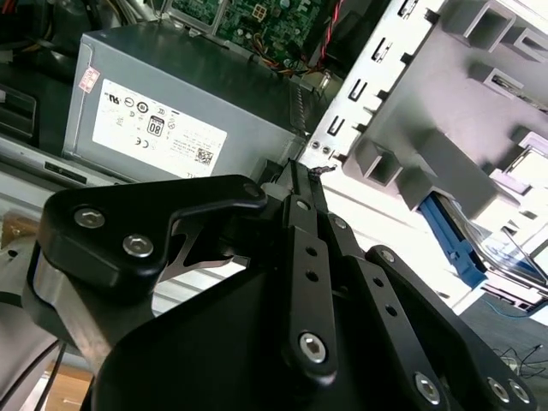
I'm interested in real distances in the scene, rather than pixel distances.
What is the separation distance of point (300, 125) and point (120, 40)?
0.12 metres

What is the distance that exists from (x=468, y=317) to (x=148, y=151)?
1.92 metres

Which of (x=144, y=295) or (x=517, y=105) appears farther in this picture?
(x=517, y=105)

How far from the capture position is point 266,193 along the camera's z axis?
130 mm

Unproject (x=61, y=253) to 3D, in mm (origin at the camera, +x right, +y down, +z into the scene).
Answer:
(-44, 10, 70)

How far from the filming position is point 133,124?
0.21 m

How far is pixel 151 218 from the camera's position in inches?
3.24

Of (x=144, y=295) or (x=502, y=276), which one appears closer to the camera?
(x=144, y=295)

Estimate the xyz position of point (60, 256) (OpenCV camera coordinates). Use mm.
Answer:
(-45, 11, 71)

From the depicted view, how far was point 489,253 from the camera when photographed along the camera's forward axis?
0.937ft

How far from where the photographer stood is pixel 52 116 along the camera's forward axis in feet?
0.92

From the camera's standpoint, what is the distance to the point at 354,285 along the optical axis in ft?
0.31

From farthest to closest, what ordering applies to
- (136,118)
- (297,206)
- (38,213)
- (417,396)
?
(38,213) → (136,118) → (297,206) → (417,396)

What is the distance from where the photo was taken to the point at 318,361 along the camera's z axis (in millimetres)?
61

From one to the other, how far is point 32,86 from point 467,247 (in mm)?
410

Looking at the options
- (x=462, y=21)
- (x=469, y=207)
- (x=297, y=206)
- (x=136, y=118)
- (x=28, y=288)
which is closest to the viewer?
(x=28, y=288)

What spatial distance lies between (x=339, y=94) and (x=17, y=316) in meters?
0.43

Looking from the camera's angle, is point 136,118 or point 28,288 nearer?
point 28,288

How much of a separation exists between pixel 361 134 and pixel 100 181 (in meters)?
0.26

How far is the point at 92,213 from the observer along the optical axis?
76 mm

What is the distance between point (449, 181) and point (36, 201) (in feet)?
1.58

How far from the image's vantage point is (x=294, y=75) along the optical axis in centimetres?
31.8

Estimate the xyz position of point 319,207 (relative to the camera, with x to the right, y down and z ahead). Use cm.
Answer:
(1.9, 0.2, 13.6)
